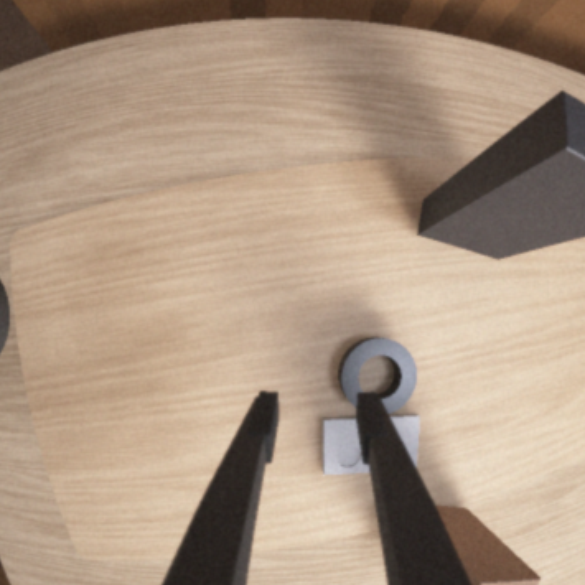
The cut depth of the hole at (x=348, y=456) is 0.3 centimetres.
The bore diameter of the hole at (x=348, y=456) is 1.9 centimetres.
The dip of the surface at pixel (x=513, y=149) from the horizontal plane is 90 degrees.
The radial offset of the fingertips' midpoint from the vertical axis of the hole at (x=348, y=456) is 8.2 centimetres.
